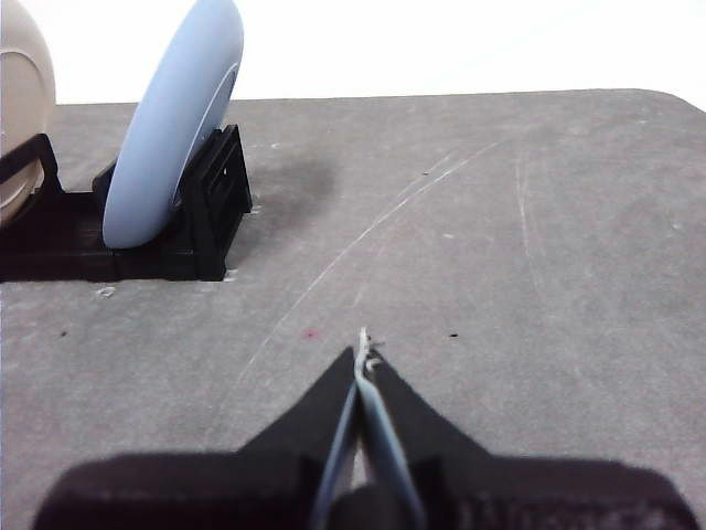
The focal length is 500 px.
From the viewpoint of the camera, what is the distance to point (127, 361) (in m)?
0.298

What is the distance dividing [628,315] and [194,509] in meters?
0.327

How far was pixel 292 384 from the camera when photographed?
0.280 metres

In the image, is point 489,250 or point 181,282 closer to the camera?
point 181,282

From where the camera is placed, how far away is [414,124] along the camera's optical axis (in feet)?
2.092

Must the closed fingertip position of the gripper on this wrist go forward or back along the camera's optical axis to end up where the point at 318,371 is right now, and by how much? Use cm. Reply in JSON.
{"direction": "forward", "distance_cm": 15.4}

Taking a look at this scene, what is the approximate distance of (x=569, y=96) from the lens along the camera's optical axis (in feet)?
2.360

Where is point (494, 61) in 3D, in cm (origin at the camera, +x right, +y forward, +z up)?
(19.1, 71.6, 29.0)

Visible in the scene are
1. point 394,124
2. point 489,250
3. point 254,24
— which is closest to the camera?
point 489,250

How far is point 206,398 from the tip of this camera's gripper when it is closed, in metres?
0.170

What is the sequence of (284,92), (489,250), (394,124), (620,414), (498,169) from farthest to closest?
(284,92)
(394,124)
(498,169)
(489,250)
(620,414)

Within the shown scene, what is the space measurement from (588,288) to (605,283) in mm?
15

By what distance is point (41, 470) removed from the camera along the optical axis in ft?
0.779

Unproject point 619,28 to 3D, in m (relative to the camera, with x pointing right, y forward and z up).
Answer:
(0.355, 0.688, 0.324)

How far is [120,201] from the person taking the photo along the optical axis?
11.43 inches

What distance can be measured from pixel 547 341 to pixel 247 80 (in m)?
0.604

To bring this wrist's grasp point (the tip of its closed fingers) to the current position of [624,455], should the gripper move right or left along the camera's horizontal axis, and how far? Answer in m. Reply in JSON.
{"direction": "right", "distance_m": 0.125}

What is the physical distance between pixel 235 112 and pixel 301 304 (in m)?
0.448

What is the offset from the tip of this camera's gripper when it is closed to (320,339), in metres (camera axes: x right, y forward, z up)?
(-0.026, 0.176, -0.022)

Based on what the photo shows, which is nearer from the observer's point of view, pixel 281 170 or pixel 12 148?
pixel 12 148

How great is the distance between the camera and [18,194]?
1.282 ft

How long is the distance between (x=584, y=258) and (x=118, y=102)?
2.267 feet

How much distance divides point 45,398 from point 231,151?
210mm

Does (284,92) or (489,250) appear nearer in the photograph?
(489,250)

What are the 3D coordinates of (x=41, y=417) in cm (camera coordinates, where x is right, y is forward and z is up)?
(-16.9, 26.4, -8.2)

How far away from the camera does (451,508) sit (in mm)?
53

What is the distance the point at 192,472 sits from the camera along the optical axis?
0.055 m
